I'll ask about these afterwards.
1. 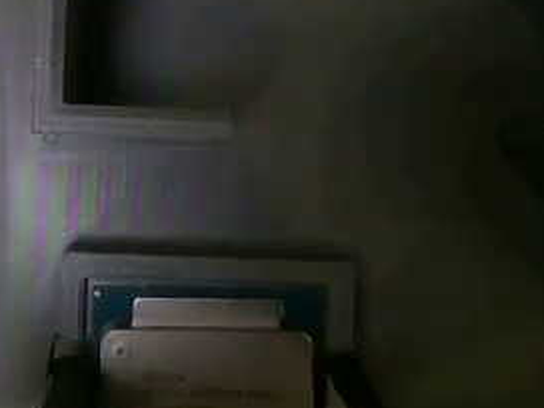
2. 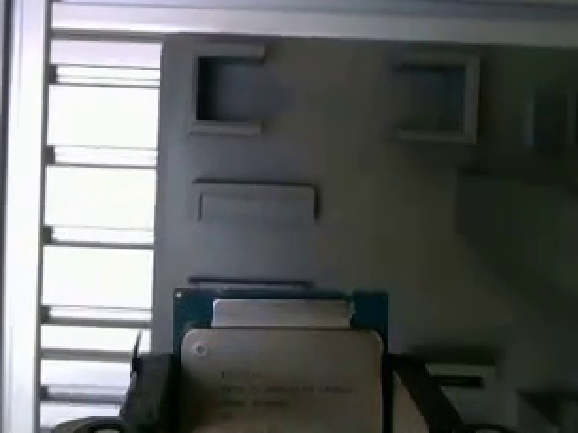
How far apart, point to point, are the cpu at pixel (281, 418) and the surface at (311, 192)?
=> roughly 198 mm
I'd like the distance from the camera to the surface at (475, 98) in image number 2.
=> roughly 323 mm
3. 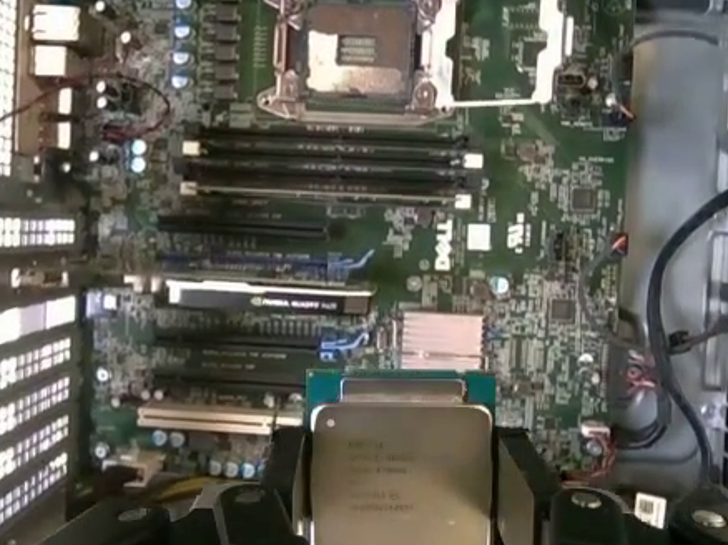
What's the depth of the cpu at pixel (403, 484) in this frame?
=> roughly 156 mm
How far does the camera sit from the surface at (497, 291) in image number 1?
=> roughly 178 mm
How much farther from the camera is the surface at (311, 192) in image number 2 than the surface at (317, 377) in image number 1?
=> 189 mm
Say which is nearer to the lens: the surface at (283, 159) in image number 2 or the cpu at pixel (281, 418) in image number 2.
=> the cpu at pixel (281, 418) in image number 2
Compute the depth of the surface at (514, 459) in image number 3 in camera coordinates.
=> roughly 142 mm
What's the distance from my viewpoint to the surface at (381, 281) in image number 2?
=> roughly 369 mm
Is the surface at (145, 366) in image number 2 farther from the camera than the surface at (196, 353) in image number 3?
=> no
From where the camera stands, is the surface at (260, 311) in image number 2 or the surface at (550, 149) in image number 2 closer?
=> the surface at (260, 311) in image number 2
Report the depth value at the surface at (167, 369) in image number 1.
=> roughly 156 mm
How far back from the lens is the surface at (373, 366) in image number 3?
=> roughly 345 mm
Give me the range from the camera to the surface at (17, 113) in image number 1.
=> roughly 157 mm
